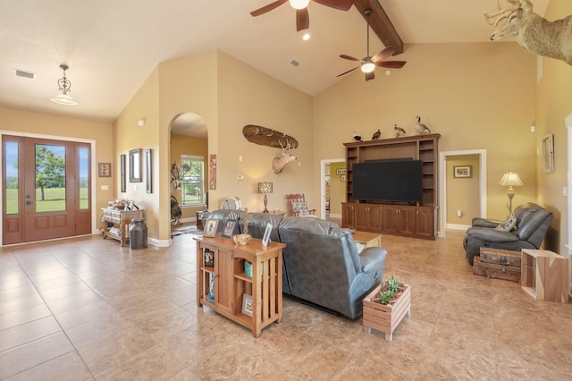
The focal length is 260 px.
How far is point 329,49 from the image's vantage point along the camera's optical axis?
6.03 m

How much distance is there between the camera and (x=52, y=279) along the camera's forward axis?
11.9 feet

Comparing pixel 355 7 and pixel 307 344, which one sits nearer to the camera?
pixel 307 344

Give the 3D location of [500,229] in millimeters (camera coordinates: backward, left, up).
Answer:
(-4086, -3427, -622)

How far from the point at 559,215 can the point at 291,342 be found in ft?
13.6

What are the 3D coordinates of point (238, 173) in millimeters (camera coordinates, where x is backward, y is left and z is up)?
(-5738, 1075, 372)

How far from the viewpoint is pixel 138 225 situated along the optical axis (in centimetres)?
530

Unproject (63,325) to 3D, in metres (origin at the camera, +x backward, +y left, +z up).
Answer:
(-2.45, 2.14, -1.30)

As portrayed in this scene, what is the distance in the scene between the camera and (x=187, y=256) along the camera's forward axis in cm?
479

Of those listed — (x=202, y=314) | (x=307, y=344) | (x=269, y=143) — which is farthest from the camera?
(x=269, y=143)

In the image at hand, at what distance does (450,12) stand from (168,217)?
693cm

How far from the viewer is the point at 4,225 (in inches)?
220

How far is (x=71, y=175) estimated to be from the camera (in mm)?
6488

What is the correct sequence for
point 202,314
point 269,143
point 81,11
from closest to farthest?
point 202,314 < point 81,11 < point 269,143

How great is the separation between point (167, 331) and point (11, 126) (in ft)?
21.7

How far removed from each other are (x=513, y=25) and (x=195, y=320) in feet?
14.3

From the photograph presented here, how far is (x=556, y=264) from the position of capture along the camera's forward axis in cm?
287

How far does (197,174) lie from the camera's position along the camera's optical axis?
9055 mm

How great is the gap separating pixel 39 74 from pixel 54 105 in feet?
4.08

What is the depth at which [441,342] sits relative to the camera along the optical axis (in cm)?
217

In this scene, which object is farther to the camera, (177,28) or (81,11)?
(177,28)

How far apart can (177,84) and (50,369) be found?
5027 mm
